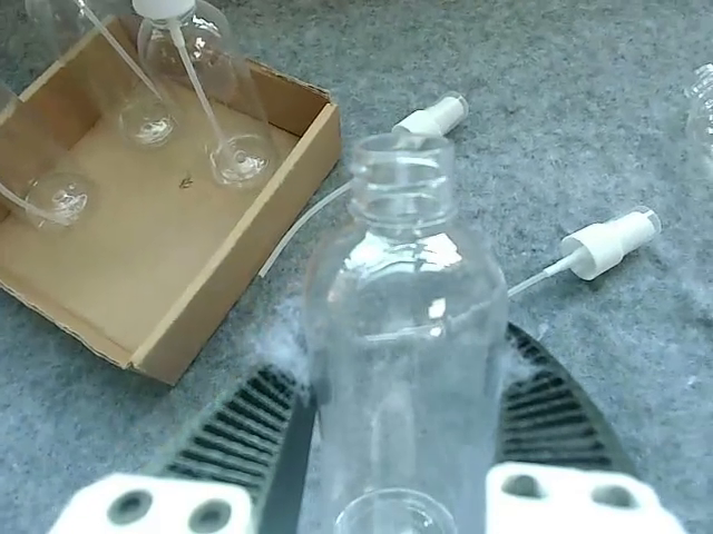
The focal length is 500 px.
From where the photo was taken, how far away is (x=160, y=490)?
0.257 ft

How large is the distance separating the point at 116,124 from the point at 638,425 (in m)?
0.314

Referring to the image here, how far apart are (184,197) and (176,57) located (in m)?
0.087

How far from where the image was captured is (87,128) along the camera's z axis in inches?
11.71

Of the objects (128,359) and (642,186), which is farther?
(642,186)

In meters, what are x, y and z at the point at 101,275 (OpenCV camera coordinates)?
(-0.130, 0.004, 0.258)

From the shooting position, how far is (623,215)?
0.824ft

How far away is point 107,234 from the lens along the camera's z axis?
0.269 meters

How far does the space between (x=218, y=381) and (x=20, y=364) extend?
0.325 feet

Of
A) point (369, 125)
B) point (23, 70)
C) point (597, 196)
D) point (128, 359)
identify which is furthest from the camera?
point (23, 70)

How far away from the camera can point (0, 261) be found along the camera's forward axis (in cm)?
26.5

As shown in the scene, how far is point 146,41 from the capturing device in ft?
0.652

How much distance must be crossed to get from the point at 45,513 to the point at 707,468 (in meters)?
0.277

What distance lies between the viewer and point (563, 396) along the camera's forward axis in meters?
0.098

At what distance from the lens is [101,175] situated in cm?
28.5

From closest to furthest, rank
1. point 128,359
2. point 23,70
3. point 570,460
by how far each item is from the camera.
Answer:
point 570,460
point 128,359
point 23,70

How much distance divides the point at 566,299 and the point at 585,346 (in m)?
0.023

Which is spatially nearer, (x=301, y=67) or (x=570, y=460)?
(x=570, y=460)

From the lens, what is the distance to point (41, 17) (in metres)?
0.218

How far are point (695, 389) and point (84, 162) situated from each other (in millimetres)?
331

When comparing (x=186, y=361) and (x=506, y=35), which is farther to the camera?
(x=506, y=35)

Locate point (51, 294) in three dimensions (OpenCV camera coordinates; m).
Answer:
(-0.154, 0.014, 0.255)

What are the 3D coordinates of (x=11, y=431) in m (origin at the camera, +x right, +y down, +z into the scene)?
(-0.157, 0.075, 0.229)
